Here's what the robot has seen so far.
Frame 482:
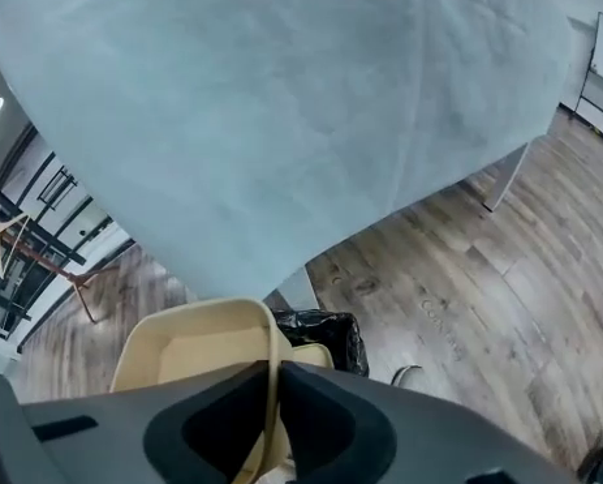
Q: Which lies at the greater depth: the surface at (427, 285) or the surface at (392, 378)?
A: the surface at (427, 285)
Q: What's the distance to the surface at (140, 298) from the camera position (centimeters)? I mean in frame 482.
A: roughly 77.2 cm
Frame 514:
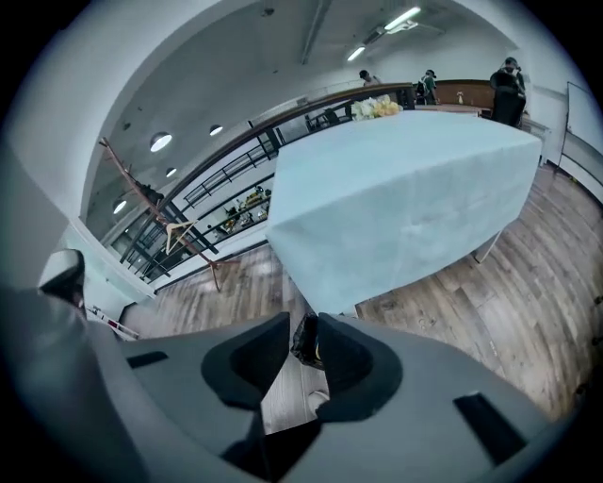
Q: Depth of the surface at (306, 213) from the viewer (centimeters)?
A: roughly 16.9 cm
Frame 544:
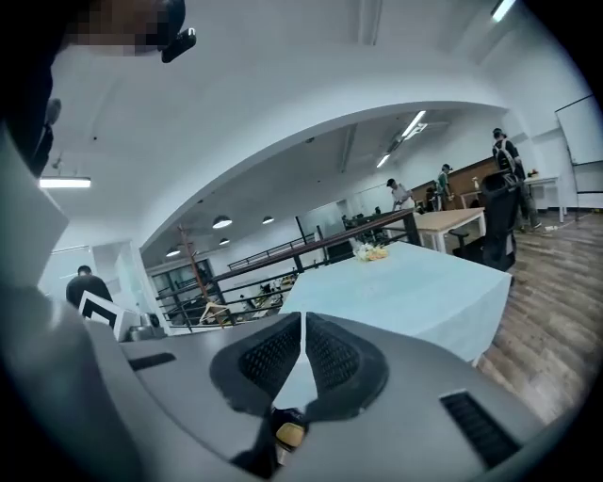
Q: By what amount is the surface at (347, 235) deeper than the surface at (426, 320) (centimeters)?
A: roughly 104.2 cm
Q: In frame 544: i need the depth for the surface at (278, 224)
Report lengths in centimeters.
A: roughly 754.0 cm
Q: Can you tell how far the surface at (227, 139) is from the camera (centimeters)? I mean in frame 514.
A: roughly 498.7 cm
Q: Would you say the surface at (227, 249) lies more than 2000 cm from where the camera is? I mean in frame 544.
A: nope
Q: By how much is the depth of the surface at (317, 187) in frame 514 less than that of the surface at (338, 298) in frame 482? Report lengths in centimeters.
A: 41.5 cm
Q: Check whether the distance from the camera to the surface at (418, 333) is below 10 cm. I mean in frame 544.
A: nope
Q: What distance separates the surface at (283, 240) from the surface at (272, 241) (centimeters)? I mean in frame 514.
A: roughly 1.6 cm
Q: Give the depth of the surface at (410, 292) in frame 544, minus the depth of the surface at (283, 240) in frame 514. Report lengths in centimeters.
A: 30.5 cm
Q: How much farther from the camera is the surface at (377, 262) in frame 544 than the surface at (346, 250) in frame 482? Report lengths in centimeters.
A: 22.0 cm
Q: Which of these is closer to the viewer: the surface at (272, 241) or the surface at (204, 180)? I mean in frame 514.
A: the surface at (272, 241)
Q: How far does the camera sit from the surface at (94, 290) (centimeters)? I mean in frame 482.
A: roughly 88.8 cm
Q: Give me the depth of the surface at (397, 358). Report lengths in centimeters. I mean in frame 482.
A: roughly 48.0 cm
